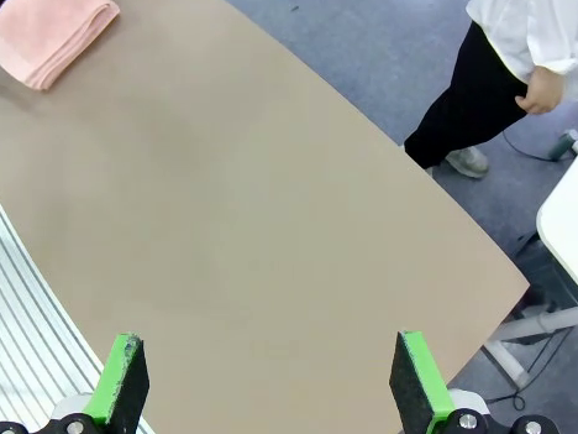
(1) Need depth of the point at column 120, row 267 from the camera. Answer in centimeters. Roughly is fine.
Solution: 67
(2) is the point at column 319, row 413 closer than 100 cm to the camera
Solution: yes
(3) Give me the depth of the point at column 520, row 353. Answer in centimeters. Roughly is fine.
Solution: 150
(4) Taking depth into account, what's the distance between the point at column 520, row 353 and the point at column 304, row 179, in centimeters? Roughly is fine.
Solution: 130
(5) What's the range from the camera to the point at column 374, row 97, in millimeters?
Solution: 1797
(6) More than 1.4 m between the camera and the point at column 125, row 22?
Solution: no
